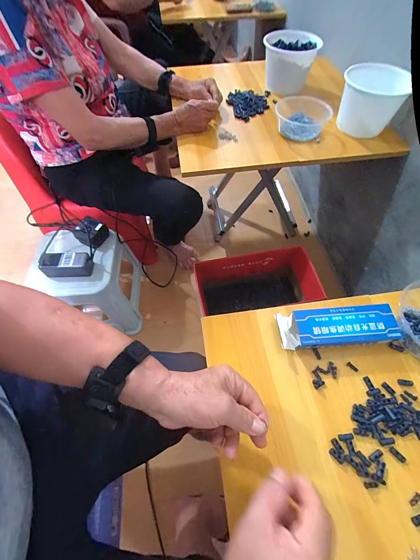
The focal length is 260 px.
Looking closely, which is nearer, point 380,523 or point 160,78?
point 380,523

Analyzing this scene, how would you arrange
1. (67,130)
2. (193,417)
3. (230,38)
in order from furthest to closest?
(230,38)
(67,130)
(193,417)

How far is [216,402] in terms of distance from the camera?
263 mm

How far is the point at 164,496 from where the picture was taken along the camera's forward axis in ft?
2.31

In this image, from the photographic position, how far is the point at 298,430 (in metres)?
0.35

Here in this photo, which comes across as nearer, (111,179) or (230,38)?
(111,179)

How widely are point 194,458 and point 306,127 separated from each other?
3.173 ft

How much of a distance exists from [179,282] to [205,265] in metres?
0.21

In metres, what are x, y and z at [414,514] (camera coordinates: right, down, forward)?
(0.237, 0.273, 0.303)

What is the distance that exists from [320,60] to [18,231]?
1.70m

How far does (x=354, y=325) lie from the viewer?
39.3cm

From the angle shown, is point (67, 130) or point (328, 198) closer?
point (67, 130)

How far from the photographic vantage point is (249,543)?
22.1cm

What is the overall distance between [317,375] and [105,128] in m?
0.75

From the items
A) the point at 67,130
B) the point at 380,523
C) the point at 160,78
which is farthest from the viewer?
the point at 160,78

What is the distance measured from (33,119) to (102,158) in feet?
0.63

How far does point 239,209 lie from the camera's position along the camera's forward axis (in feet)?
3.52

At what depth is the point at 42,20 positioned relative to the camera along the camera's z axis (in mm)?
611

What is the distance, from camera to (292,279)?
958 mm

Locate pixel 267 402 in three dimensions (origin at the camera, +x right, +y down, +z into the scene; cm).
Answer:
(8.3, 17.8, 37.8)

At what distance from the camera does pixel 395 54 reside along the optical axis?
1200mm

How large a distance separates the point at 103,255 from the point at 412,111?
36.93 inches

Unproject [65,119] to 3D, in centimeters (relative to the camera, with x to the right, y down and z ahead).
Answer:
(-37.6, -41.7, 67.9)
